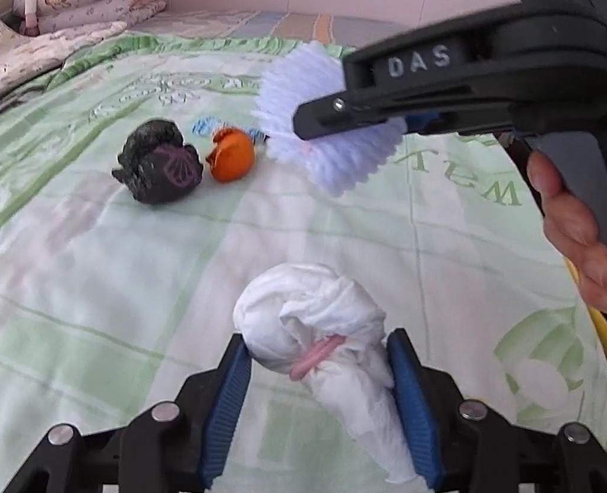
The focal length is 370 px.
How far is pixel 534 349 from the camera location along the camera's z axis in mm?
211

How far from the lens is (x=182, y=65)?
632 mm

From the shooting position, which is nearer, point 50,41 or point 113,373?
point 113,373

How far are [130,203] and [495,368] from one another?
308 mm

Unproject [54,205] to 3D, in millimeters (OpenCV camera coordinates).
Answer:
(-234, -39, 283)

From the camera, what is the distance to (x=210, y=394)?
0.084 meters

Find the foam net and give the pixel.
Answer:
[343,162]

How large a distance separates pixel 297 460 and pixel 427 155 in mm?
359

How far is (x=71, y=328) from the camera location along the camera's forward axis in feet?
0.621

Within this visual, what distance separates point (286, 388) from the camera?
0.179 metres

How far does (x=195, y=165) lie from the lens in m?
0.297

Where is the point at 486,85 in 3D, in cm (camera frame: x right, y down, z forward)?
(5.0, -4.4, 8.4)

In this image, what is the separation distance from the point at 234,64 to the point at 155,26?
80.6cm

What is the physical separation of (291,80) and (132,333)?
16.8 centimetres

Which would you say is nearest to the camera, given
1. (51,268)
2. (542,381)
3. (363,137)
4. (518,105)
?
(518,105)

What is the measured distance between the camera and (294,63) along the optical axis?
0.177 metres

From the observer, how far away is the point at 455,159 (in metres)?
0.416

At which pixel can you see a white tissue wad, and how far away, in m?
[312,317], 0.109 m

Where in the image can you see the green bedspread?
(80,299)

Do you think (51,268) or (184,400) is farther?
(51,268)
